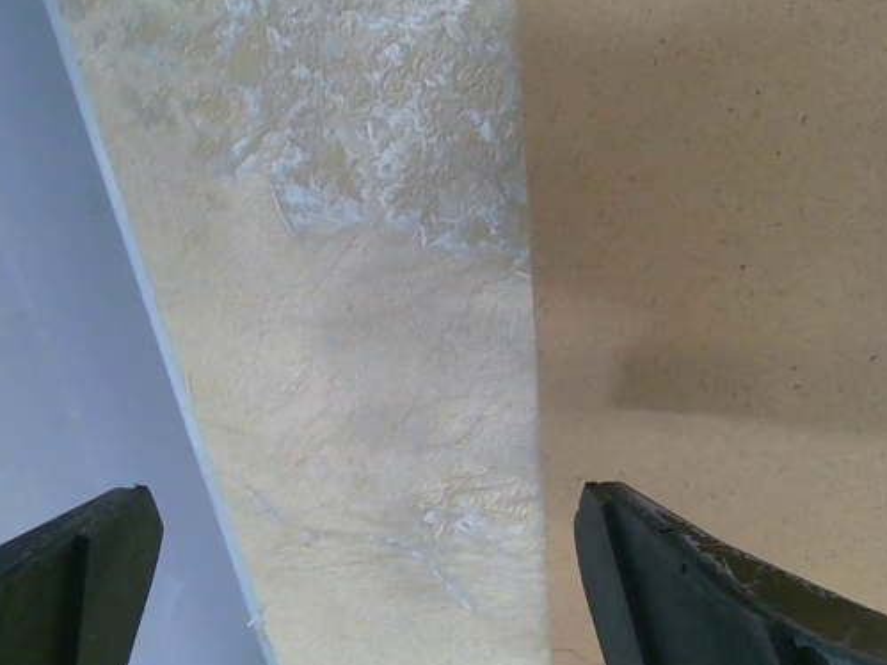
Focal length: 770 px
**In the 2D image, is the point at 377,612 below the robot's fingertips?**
yes

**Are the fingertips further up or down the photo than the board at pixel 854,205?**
down

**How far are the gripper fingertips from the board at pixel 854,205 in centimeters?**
10.4 centimetres

